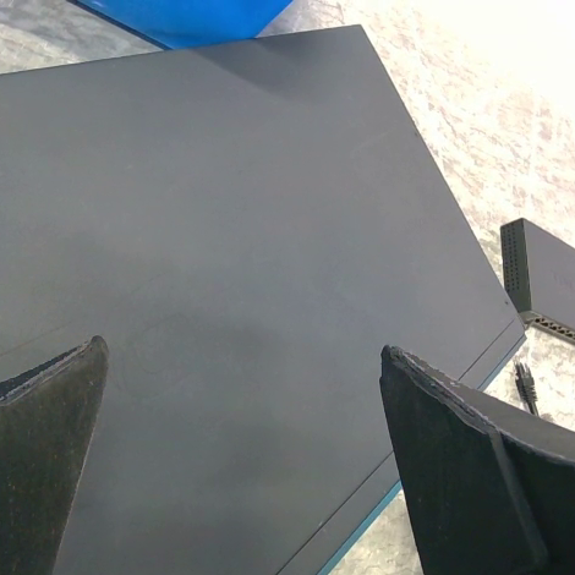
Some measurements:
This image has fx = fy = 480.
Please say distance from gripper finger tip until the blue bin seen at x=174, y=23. About 25.0 cm
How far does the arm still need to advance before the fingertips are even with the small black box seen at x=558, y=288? About 23.0 cm
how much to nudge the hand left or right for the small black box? 29.9 cm to the right
